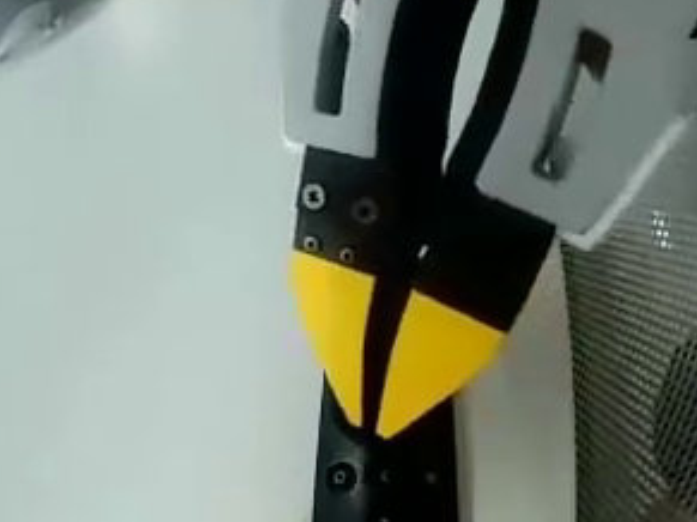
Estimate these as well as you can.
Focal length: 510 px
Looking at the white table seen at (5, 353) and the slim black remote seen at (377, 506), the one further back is the white table.
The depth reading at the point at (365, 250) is 10.1 cm.
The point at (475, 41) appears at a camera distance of 32.0 cm.
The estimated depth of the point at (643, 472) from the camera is 13.4 cm.
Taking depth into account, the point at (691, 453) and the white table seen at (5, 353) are 26.0 cm apart.
